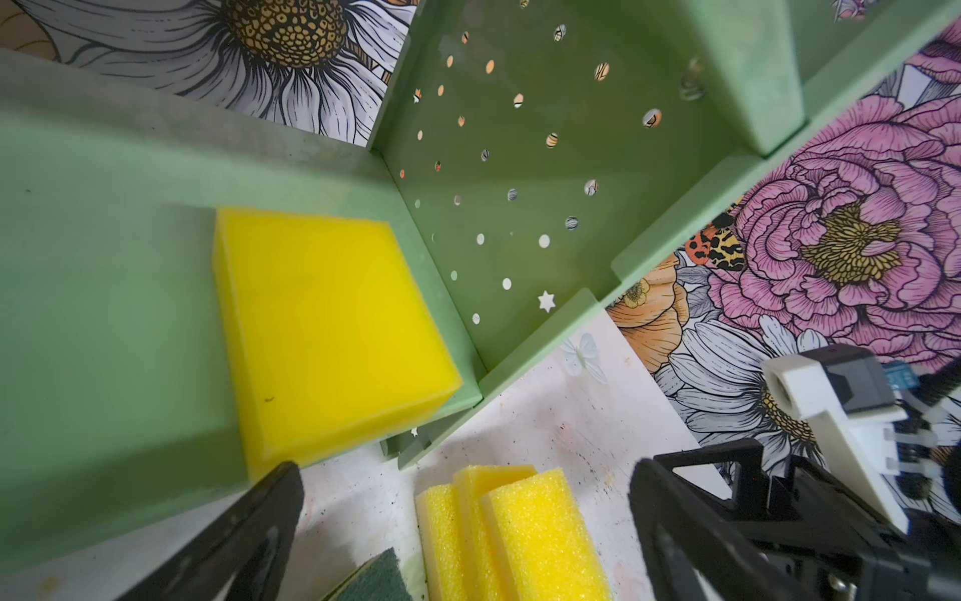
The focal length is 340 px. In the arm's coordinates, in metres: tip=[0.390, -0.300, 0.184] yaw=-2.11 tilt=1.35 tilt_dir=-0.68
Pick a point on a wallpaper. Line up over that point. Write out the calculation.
Wallpaper: pixel (295, 63)
Going straight down, the gripper lands at: (399, 530)
Gap right in the picture ≈ -0.164 m
Gap up in the picture ≈ 0.373 m
Picture right, in the arm's axes = (cos(yaw), sin(yaw)) = (cos(-2.11), sin(-2.11)) = (-0.513, -0.858)
Picture up, in the arm's axes = (-sin(yaw), cos(yaw)) = (0.858, -0.513)
Move = gap right × picture right + gap up × picture up = -0.164 × (-0.513, -0.858) + 0.373 × (0.858, -0.513) = (0.404, -0.051) m
Goal = tip + move = (0.390, -0.300) + (0.404, -0.051) = (0.794, -0.351) m
Distance to move = √(0.404² + (-0.051)²) = 0.407 m
Lined up before the move (within 0.02 m)? 0.407 ≥ 0.02, so no
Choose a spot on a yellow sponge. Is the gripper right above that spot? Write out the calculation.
Yellow sponge: pixel (535, 522)
Going straight down, the gripper lands at: (399, 530)
Gap right in the picture ≈ 0.118 m
Gap up in the picture ≈ 0.032 m
Picture right, in the arm's axes = (cos(yaw), sin(yaw)) = (cos(-2.11), sin(-2.11)) = (-0.513, -0.858)
Picture up, in the arm's axes = (-sin(yaw), cos(yaw)) = (0.858, -0.513)
Move = gap right × picture right + gap up × picture up = 0.118 × (-0.513, -0.858) + 0.032 × (0.858, -0.513) = (-0.033, -0.118) m
Goal = tip + move = (0.390, -0.300) + (-0.033, -0.118) = (0.357, -0.418) m
Distance to move = √((-0.033)² + (-0.118)²) = 0.123 m
Lined up (within 0.02 m)? 0.123 ≥ 0.02, so no
